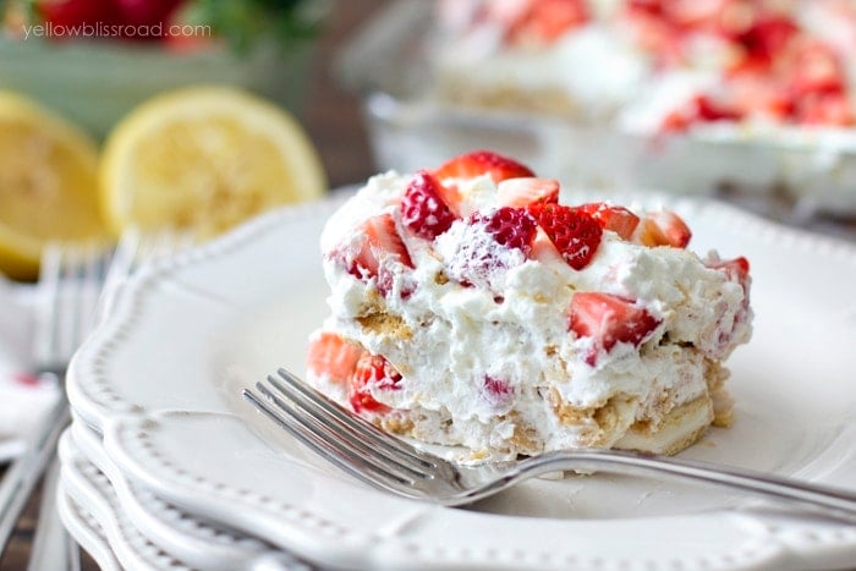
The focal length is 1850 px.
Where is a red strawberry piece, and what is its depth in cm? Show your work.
Position in the image: (482, 166)
Endpoints: (437, 169), (533, 173)
Size in pixels = sqrt((533 - 437)^2 + (173 - 169)^2) = 96 px
Real size ≈ 2.1 cm
Distance = focal length * real size / size in pixels = 1850 * 2.1 / 96 = 40.5 cm
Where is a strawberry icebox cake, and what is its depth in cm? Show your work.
Position in the image: (523, 316)
Endpoints: (329, 283), (744, 341)
Size in pixels = sqrt((744 - 329)^2 + (341 - 283)^2) = 419 px
Real size ≈ 8.3 cm
Distance = focal length * real size / size in pixels = 1850 * 8.3 / 419 = 36.6 cm
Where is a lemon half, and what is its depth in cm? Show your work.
Position in the image: (206, 163)
Endpoints: (100, 173), (313, 151)
Size in pixels = sqrt((313 - 100)^2 + (173 - 151)^2) = 214 px
Real size ≈ 6.7 cm
Distance = focal length * real size / size in pixels = 1850 * 6.7 / 214 = 57.9 cm
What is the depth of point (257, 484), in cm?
33.1
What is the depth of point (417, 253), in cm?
36.8
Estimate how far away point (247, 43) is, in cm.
60.6
